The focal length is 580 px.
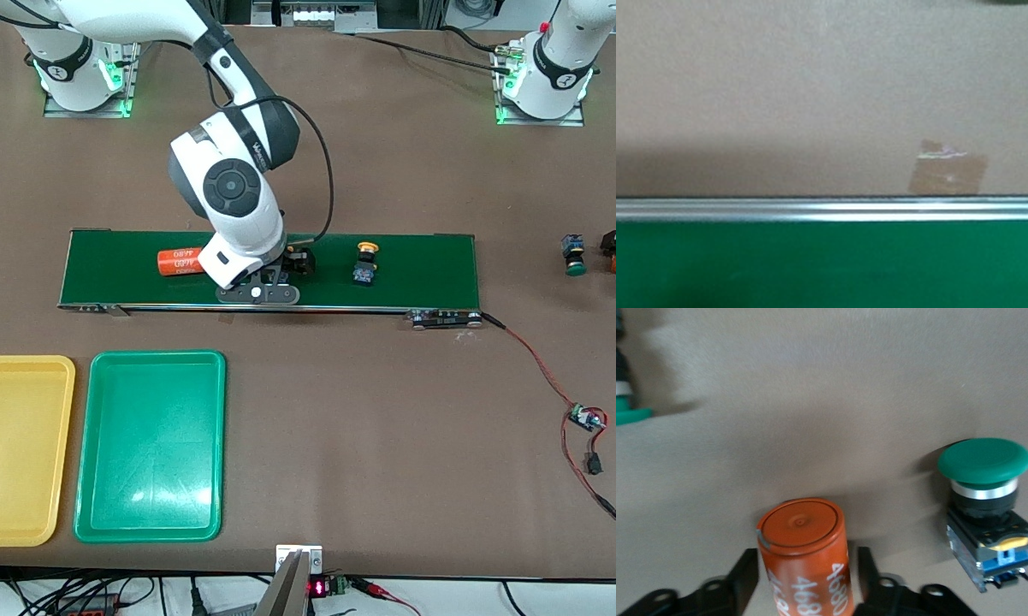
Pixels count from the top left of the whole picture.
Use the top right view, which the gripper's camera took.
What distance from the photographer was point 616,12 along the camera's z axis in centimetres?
23.6

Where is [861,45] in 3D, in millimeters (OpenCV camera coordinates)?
(15, -44, 250)

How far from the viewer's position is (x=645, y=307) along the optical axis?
0.598ft

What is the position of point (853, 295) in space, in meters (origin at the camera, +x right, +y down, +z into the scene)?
(0.010, 0.046, 0.190)

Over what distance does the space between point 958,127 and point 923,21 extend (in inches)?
1.83

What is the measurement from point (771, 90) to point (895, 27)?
5.6cm

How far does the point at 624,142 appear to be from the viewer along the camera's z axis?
0.24 metres

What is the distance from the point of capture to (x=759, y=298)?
186mm

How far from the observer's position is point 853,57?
0.25 m

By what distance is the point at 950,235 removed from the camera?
0.626 ft

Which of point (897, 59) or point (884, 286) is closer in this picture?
point (884, 286)

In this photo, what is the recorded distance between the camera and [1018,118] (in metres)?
0.26

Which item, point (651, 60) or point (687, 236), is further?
point (651, 60)

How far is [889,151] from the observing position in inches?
10.13

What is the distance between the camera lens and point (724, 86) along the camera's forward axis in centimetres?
24.6

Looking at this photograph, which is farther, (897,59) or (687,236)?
(897,59)

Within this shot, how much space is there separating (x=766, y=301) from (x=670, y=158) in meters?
0.09

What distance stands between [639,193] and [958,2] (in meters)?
0.15

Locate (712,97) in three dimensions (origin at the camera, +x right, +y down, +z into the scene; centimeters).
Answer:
(-4.7, -2.4, 24.6)

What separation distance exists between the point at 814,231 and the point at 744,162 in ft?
0.25

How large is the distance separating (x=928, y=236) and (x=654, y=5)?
14.4 centimetres
